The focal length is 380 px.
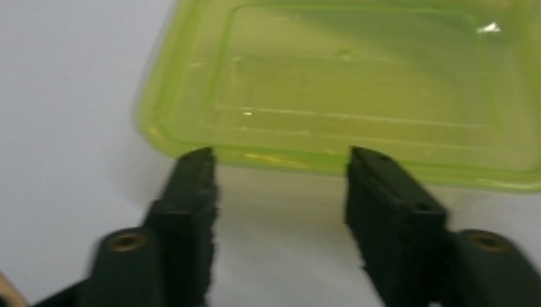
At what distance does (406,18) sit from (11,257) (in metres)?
0.25

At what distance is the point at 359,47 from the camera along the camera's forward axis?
0.22 m

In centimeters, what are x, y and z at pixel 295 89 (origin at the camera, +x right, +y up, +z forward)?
(1.3, 3.5, 20.8)

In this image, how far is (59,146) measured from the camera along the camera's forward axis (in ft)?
0.65

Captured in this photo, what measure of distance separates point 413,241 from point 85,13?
25.9 cm

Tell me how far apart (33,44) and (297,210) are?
0.20 metres

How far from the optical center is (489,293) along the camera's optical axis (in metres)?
0.06

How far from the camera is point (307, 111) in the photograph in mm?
200

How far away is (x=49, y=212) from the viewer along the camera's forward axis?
17.9 cm

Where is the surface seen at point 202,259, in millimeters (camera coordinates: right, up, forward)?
(-14, -22, 77)

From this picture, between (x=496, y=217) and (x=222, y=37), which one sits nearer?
(x=496, y=217)

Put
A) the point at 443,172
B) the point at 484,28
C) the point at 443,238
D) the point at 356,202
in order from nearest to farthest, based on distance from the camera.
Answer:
the point at 443,238 < the point at 356,202 < the point at 443,172 < the point at 484,28

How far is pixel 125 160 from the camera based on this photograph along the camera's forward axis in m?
0.19

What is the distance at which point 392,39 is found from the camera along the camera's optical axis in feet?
0.73

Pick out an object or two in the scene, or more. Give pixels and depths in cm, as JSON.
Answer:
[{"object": "rectangular green container", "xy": [366, 70], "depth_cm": 21.2}]

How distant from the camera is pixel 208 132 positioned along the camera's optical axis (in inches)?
7.71

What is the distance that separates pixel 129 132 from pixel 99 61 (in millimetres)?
60
